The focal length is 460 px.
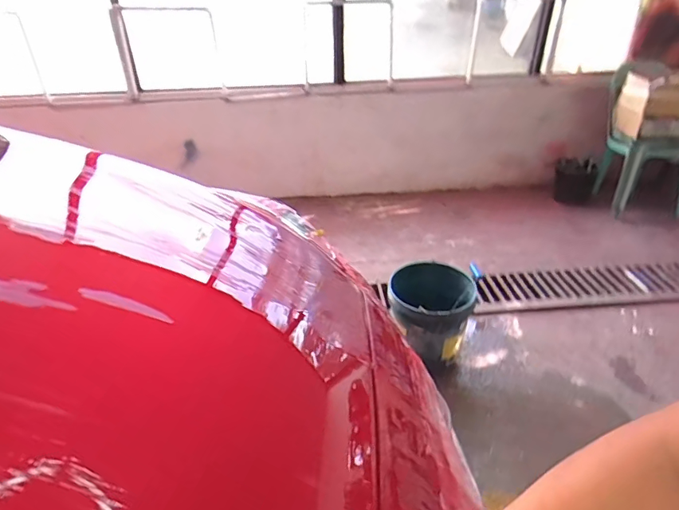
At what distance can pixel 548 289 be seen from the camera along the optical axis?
2.397 meters

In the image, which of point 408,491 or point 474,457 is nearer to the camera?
point 408,491

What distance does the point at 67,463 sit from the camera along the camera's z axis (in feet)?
1.575

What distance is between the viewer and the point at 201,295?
0.706m

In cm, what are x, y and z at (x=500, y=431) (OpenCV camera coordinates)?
(55.6, 61.1, 160.6)

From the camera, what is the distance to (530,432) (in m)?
1.600

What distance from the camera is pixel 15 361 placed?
553mm

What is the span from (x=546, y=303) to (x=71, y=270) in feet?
6.479

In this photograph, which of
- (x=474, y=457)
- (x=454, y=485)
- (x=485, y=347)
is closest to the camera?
(x=454, y=485)

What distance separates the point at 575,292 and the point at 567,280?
0.077m

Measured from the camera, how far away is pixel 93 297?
663 mm

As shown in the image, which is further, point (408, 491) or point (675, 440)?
point (408, 491)

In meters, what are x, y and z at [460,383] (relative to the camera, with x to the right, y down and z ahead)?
(0.456, 0.486, 1.753)

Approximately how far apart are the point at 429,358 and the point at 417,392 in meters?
0.938

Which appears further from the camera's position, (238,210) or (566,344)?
(566,344)

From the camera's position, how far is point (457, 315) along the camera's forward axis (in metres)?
1.602

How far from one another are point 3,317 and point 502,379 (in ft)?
5.373

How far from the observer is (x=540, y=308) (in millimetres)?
2101

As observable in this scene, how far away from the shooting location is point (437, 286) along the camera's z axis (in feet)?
5.858

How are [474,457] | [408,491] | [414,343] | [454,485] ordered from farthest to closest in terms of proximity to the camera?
[414,343] → [474,457] → [454,485] → [408,491]

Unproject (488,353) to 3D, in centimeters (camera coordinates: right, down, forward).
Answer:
(59.9, 39.7, 187.0)

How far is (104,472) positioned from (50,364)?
15.7 cm

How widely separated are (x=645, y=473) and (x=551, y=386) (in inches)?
60.81
